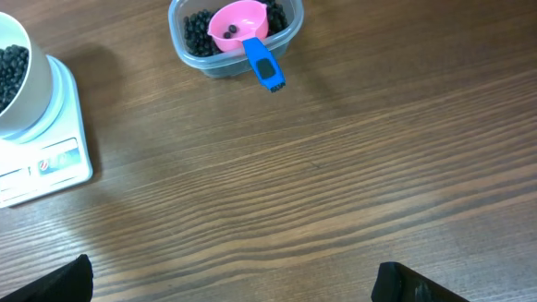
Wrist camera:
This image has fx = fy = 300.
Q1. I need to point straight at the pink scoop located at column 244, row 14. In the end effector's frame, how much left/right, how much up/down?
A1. To center the pink scoop located at column 244, row 14 on the tool axis, the gripper moves 0.6 centimeters right and 9.0 centimeters up.

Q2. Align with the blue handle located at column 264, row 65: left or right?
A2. It's right for the blue handle located at column 264, row 65.

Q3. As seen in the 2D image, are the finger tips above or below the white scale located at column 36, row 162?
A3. In the 2D image, the finger tips are below the white scale located at column 36, row 162.

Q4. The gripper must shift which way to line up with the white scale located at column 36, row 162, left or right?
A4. Left, that's it.

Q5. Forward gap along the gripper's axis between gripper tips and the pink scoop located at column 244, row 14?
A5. The pink scoop located at column 244, row 14: 36.6 centimeters.

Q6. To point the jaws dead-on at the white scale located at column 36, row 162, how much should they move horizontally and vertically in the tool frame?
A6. Move the gripper 28.5 centimeters left and 9.7 centimeters down.

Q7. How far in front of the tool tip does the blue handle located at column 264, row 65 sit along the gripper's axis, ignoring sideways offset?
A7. The blue handle located at column 264, row 65 is 26.3 centimeters ahead.

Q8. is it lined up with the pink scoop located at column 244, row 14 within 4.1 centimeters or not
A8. nope

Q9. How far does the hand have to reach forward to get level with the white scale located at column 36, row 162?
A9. Roughly 30.8 centimeters ahead of the tips.

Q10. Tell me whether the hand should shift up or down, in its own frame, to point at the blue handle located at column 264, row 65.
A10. In the tool frame, pointing straight at the blue handle located at column 264, row 65 requires the gripper to move up.

